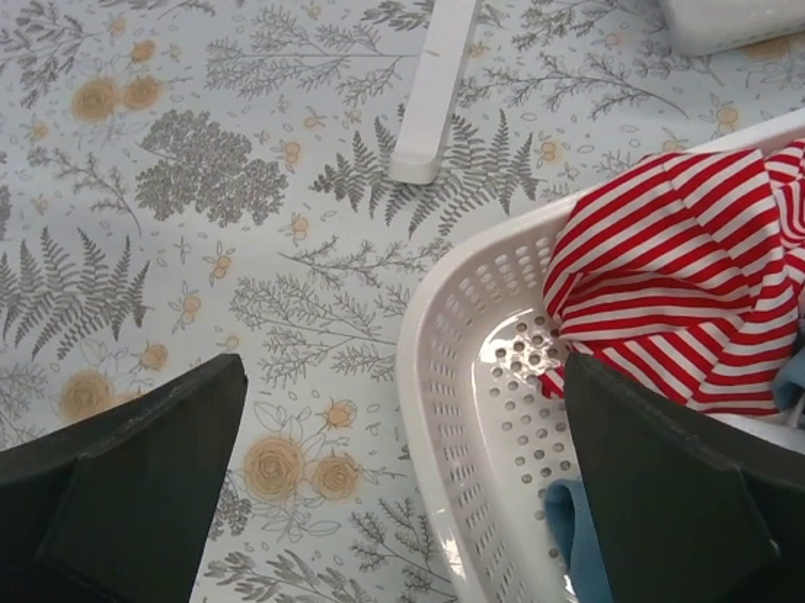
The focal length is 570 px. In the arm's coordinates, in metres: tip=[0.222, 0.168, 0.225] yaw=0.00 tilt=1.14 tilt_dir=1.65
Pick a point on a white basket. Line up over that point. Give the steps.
White basket: pixel (489, 442)
Spot straight below the gripper: (464, 413)
Offset right in the image: about 0.014 m
Offset up in the image: about -0.016 m
Image right, in the arm's axes = (cos(yaw), sin(yaw)) = (cos(0.00), sin(0.00)) = (1.000, 0.000)
Image up, in the arm's axes = (-sin(yaw), cos(yaw)) = (0.000, 1.000)
Move = offset right * image right + offset up * image up = 0.014 * (1.000, 0.000) + (-0.016) * (0.000, 1.000) = (0.014, -0.016) m
Goal = tip + move = (0.222, 0.168) + (0.014, -0.016) = (0.236, 0.152) m
Length of the move = sqrt(0.014^2 + (-0.016)^2) = 0.021 m
Lined up already (within 0.02 m)? 0.021 >= 0.02, so no
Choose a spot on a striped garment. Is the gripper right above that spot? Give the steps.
Striped garment: pixel (687, 267)
Spot straight below the gripper: (464, 413)
Offset right in the image: about 0.105 m
Offset up in the image: about 0.055 m
Image right, in the arm's axes = (cos(yaw), sin(yaw)) = (cos(0.00), sin(0.00)) = (1.000, 0.000)
Image up, in the arm's axes = (-sin(yaw), cos(yaw)) = (0.000, 1.000)
Move = offset right * image right + offset up * image up = 0.105 * (1.000, 0.000) + 0.055 * (0.000, 1.000) = (0.105, 0.055) m
Goal = tip + move = (0.222, 0.168) + (0.105, 0.055) = (0.327, 0.223) m
Length of the move = sqrt(0.105^2 + 0.055^2) = 0.119 m
Lined up (within 0.02 m)? 0.119 >= 0.02, so no
